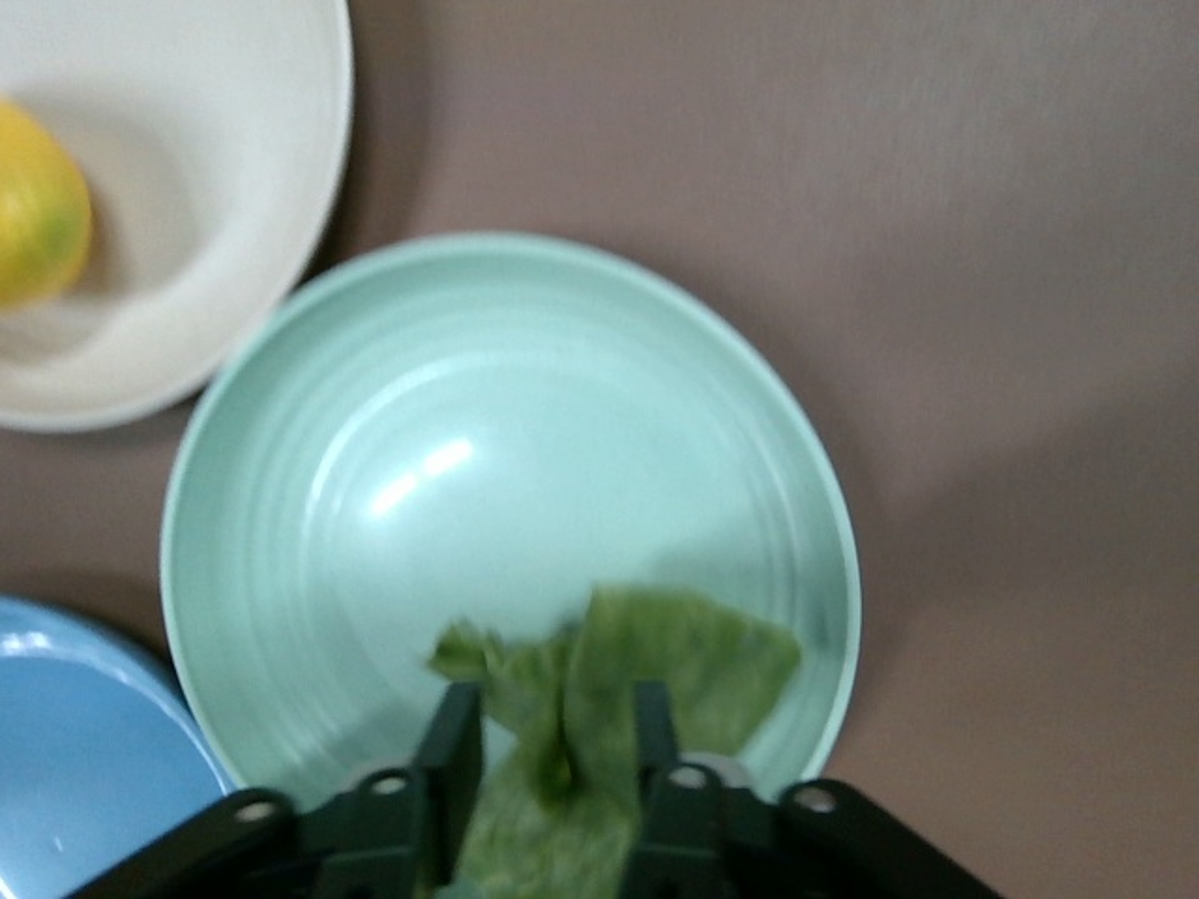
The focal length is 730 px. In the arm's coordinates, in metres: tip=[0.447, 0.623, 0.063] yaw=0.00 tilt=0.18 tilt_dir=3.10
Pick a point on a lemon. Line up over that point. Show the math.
Lemon: at (44, 188)
Where the gripper would land: (584, 660)
Gap right in the picture ~ -0.130 m
Gap up in the picture ~ 0.126 m
Picture right, in the arm's axes = (cos(yaw), sin(yaw)) = (cos(0.00), sin(0.00)) = (1.000, 0.000)
Picture up, in the arm's axes = (-sin(yaw), cos(yaw)) = (0.000, 1.000)
Move = gap right * picture right + gap up * picture up = -0.130 * (1.000, 0.000) + 0.126 * (0.000, 1.000) = (-0.130, 0.126) m
New position = tip + move = (0.447, 0.623) + (-0.130, 0.126) = (0.317, 0.749) m
Length of the move = sqrt((-0.130)**2 + 0.126**2) = 0.181 m
Lined up before the move (within 0.02 m)? 0.181 >= 0.02, so no
